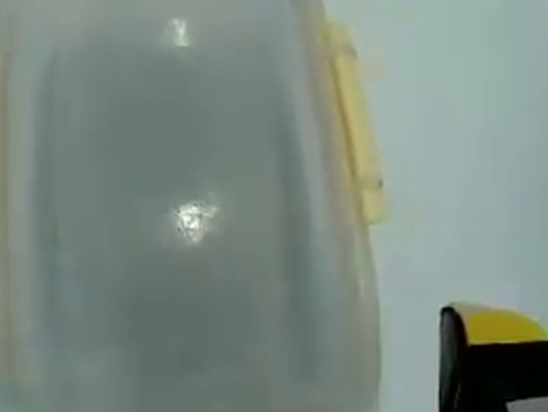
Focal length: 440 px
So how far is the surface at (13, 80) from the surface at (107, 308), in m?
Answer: 0.113 m
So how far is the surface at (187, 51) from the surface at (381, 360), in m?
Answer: 0.167 m
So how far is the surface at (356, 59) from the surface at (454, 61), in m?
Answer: 0.061 m
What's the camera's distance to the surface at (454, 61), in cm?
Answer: 21.9 cm
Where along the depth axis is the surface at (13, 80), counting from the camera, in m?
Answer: 0.173 m
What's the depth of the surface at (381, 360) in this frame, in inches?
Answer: 7.5 in
